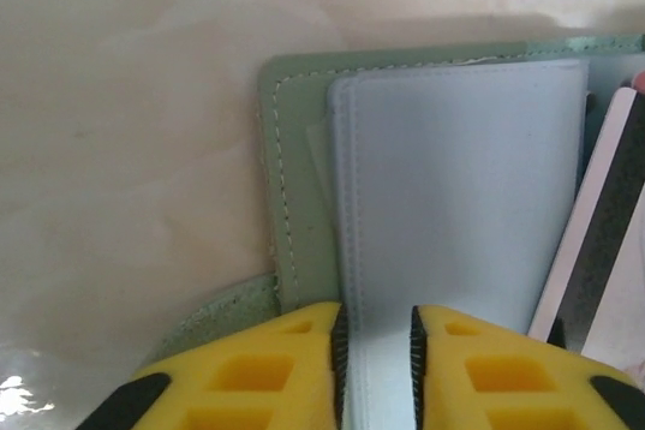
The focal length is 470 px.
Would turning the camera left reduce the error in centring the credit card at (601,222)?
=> no
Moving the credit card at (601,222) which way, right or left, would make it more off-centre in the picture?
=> right
